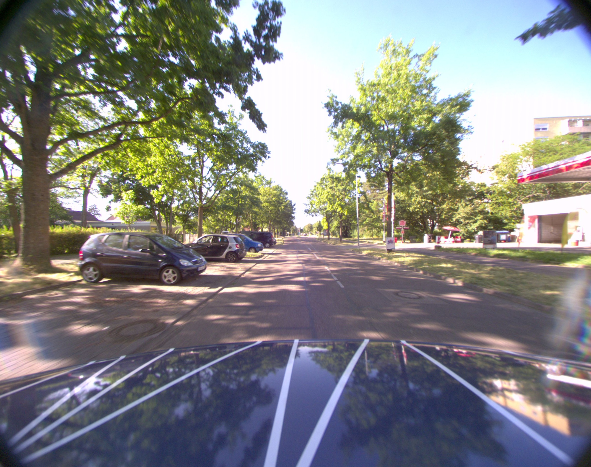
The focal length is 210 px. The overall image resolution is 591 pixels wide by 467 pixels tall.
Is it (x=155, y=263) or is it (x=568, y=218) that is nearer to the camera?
(x=155, y=263)

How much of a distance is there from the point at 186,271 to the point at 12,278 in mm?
5690

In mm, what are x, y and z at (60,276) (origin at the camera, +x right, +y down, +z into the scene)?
(-8211, 1411, 7213)

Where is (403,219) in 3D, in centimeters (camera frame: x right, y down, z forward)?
(1612, -237, 3124)

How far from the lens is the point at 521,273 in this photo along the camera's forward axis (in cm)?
773

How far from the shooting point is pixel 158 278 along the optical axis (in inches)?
251

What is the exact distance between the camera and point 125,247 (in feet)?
20.9

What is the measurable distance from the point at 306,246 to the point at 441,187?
14.8 meters

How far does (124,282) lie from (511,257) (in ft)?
60.3

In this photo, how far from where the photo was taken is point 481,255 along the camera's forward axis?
44.1ft

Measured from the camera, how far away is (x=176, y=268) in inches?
249

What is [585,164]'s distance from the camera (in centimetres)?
1073

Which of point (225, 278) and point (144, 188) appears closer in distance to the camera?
point (225, 278)

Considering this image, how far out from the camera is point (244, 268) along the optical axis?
10.2 metres

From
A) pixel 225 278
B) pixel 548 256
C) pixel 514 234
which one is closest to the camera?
pixel 225 278

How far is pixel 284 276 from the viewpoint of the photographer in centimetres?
802

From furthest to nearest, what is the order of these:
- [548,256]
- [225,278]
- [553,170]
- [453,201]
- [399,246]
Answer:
[453,201], [399,246], [553,170], [548,256], [225,278]

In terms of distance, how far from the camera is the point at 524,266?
947cm

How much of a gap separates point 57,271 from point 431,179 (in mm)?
20153

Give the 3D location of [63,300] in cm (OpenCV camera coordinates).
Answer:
(-580, 162, 518)

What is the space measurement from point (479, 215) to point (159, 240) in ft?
113

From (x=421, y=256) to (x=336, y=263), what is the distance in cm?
620

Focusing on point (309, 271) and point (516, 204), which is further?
point (516, 204)
